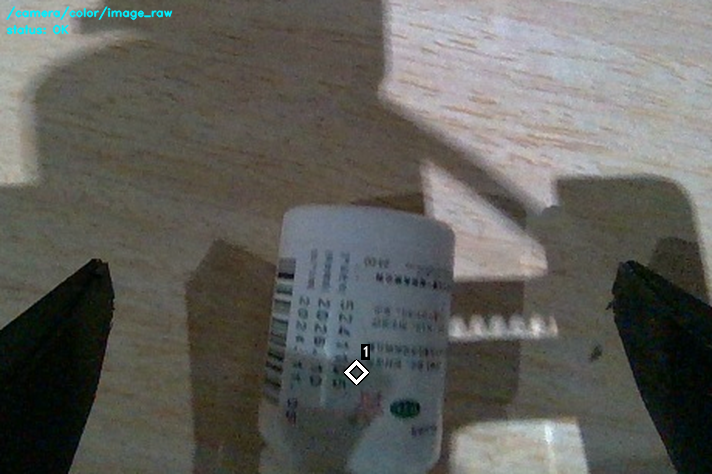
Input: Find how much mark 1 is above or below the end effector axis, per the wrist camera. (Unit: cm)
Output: 0.4 cm down in the wrist view.
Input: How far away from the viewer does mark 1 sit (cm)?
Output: About 9.1 cm from the camera.
